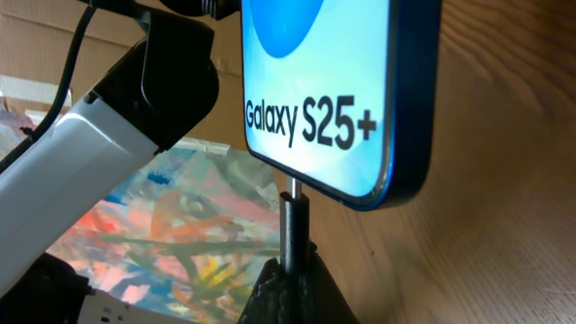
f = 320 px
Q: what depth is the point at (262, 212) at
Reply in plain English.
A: Along the camera's viewing axis, the point at (262, 212) is 108.0 centimetres out.
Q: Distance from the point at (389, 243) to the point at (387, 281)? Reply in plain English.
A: A straight line from the point at (387, 281) to the point at (389, 243) would be 4.7 centimetres long.
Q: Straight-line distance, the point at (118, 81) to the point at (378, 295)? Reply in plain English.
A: The 3D distance between the point at (118, 81) and the point at (378, 295) comes to 38.0 centimetres.
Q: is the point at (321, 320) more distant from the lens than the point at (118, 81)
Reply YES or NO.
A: NO.
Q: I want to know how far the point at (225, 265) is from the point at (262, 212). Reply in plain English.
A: Going straight from the point at (225, 265) to the point at (262, 212) covers 32.6 centimetres.
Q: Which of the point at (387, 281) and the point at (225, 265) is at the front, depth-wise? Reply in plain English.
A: The nearer to the camera, of the point at (387, 281) and the point at (225, 265), is the point at (387, 281).
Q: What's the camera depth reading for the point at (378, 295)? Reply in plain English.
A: The point at (378, 295) lies at roughly 40.5 centimetres from the camera.
